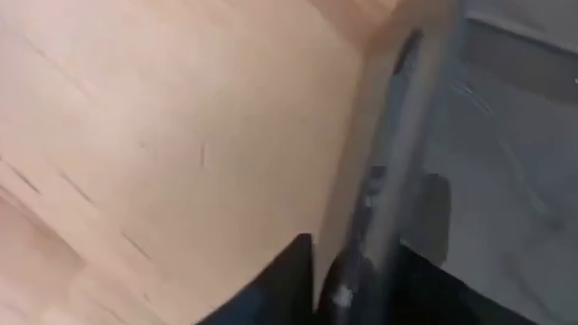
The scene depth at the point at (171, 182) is 130 millimetres.
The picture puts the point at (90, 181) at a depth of 128 millimetres.
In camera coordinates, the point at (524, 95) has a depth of 130 millimetres.
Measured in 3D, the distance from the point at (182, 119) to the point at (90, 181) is 35 millimetres.
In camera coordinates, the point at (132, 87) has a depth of 127 millimetres.
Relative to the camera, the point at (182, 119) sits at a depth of 129 millimetres.
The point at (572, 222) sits 134 millimetres from the camera.
